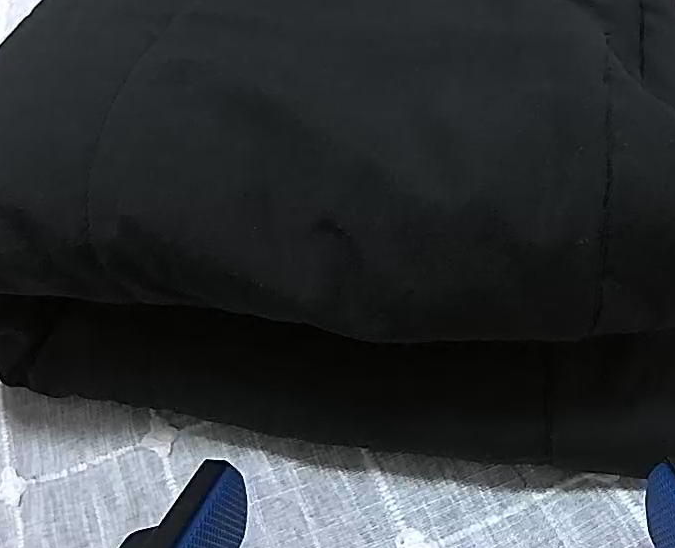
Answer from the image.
**What distance separates the spot at pixel column 46, row 526 from the camera?**
~19.6 centimeters

**Depth of the spot at pixel column 99, row 429 minus depth of the spot at pixel column 472, row 440?**
~3.5 centimeters

**depth of the spot at pixel column 399, row 292**
~14.4 centimeters

**Is the spot at pixel column 642, row 34 less than 10 centimeters out from the lens? Answer yes or no.**
no

